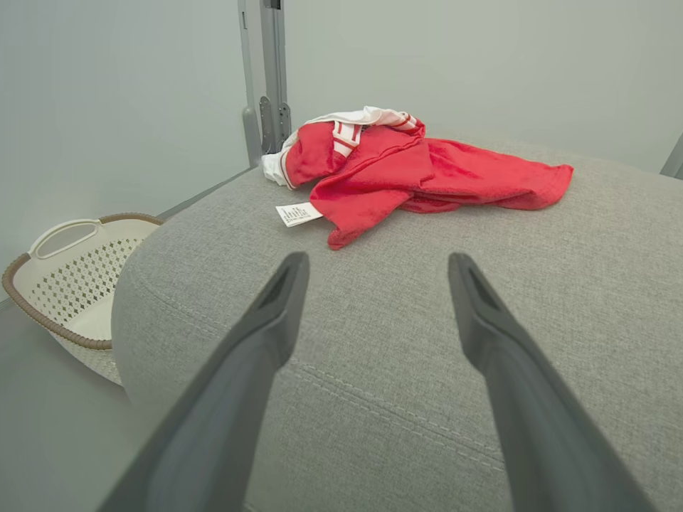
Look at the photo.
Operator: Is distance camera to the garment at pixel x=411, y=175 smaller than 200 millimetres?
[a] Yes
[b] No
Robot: b
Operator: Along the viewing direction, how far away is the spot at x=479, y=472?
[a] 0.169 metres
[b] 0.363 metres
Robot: a
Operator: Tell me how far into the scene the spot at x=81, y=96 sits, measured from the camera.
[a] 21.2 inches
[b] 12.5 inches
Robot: a
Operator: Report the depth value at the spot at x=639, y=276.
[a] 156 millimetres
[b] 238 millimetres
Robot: b
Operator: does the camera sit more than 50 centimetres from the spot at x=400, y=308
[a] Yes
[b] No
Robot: b
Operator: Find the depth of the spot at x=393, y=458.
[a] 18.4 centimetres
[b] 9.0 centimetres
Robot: a
